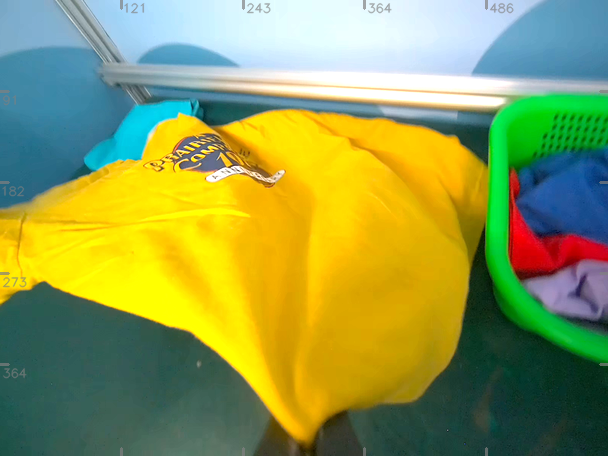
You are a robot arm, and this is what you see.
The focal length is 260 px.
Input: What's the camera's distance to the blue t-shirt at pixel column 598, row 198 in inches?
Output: approx. 9.1 inches
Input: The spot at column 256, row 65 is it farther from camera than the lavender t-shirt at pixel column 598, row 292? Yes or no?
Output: yes
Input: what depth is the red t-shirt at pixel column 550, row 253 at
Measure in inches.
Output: approx. 9.2 inches
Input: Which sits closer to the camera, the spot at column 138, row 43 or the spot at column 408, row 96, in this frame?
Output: the spot at column 408, row 96
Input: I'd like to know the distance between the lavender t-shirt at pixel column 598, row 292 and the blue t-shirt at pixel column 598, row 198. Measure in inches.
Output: approx. 3.2 inches
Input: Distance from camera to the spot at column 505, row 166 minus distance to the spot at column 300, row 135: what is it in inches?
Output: approx. -3.3 inches
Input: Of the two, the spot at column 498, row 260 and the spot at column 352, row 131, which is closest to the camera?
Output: the spot at column 498, row 260
